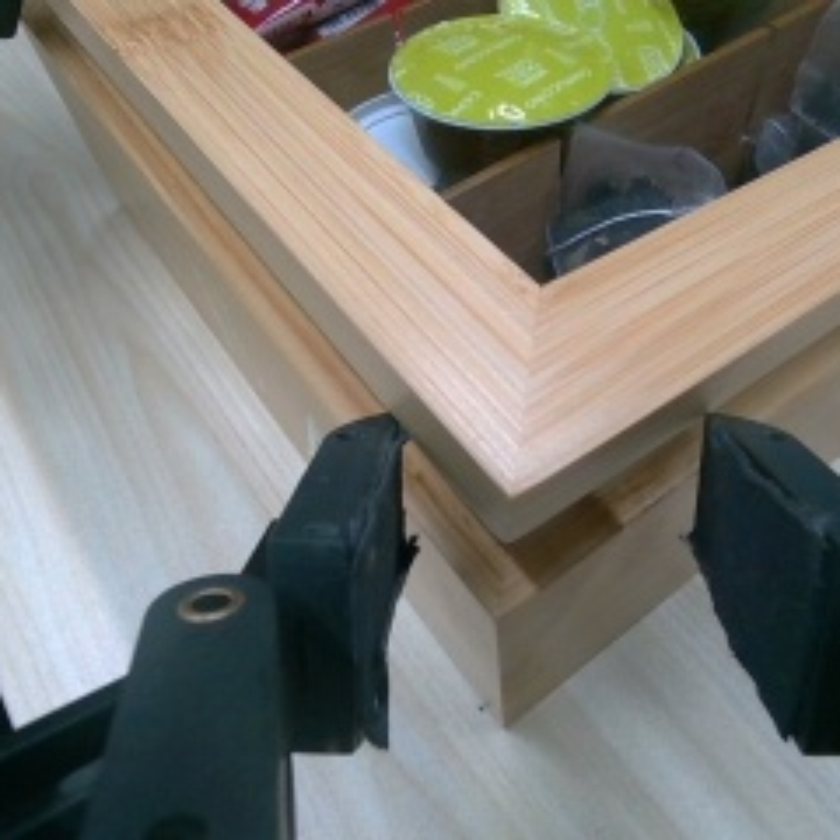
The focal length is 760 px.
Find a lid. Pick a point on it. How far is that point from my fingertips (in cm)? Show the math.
Where the fingertips would meet: at (545, 463), depth ≈ 11.2 cm
Lid: at (495, 71), depth ≈ 17.3 cm
Ahead = object depth − fingertip depth = 17.3 − 11.2 = 6.1 cm
Right of the fingertips ≈ -0.7 cm
Down from the fingertips ≈ -8.6 cm
Distance = √(ahead² + right² + down²) = √(6.1² + (-0.7)² + (-8.6)²) = 10.6 cm
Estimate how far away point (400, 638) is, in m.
0.184
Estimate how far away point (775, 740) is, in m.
0.169
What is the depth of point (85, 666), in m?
0.183
